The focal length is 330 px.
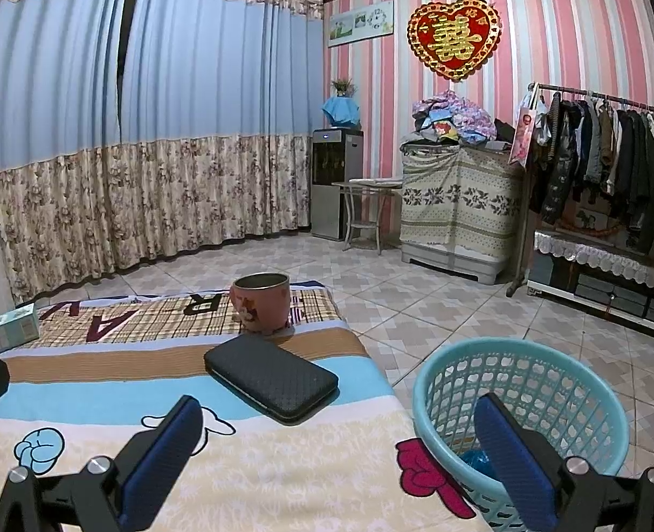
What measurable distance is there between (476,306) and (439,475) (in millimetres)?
1647

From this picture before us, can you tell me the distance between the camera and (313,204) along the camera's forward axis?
3189 mm

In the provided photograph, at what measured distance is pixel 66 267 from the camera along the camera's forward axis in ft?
6.110

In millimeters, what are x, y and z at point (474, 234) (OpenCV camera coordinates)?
(944, -218, 1986)

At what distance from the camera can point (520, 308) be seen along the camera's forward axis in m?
1.645

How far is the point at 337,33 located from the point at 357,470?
3.671 meters

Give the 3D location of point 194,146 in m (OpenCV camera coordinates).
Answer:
(-1.064, -0.984, 2.425)

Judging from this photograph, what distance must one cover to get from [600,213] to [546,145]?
26.14 inches

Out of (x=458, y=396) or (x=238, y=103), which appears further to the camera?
(x=238, y=103)

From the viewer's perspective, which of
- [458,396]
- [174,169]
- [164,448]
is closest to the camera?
[164,448]

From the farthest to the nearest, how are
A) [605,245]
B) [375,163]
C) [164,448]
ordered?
1. [375,163]
2. [605,245]
3. [164,448]

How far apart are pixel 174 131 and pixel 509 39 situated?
267.5 cm

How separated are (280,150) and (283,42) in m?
1.115

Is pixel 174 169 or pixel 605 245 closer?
pixel 605 245

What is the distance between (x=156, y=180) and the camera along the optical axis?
7.446 feet

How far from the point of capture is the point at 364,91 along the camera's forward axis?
2841 mm

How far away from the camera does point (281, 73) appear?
273.6 centimetres

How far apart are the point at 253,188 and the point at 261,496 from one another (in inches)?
114.18

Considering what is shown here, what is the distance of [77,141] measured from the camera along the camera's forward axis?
171.6 centimetres

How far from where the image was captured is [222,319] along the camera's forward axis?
19.50 inches

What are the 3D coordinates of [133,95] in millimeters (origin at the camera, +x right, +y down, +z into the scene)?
(-1430, -1307, 1934)

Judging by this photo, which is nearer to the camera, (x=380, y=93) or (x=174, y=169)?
(x=174, y=169)

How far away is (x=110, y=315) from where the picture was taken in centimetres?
49.4
